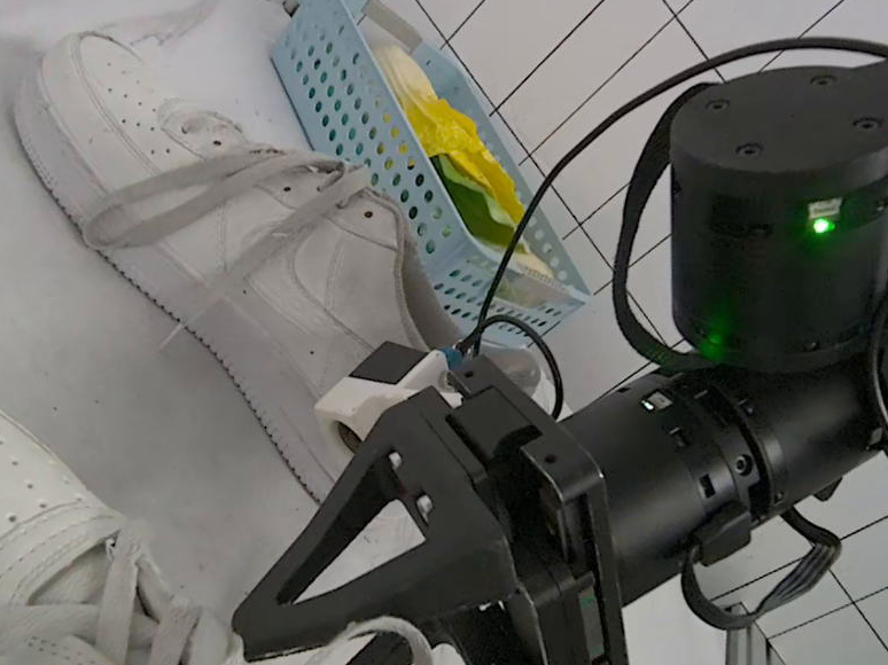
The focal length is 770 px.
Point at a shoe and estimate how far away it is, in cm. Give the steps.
Pixel: (261, 239)
Edges: (155, 301), (319, 155)
Size in the image = √((319 − 155)² + (301 − 155)²) = 220 px
Physical size ≈ 10.0 cm
Distance = focal length × physical size / size in the image = 770 × 10.0 / 220 = 35.0 cm
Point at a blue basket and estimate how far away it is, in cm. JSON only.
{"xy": [352, 118], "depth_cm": 56.3}
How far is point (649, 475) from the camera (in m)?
0.208
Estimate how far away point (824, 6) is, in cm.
60.0
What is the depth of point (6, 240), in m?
0.329
